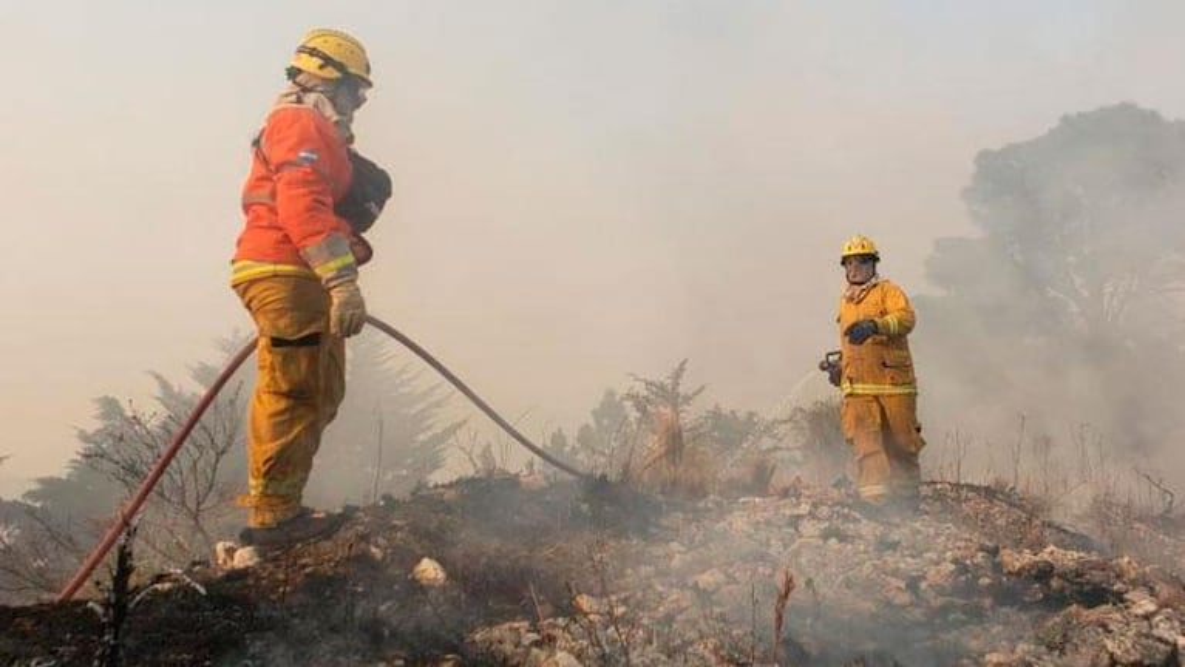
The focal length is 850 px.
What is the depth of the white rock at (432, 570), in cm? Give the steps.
Edge pixels: (411, 572), (447, 572)
Actual size ≈ 13.9 cm
Size in pixels = 447 − 411 = 36 px
Distance = focal length × actual size / size in pixels = 850 × 13.9 / 36 = 328.2 cm
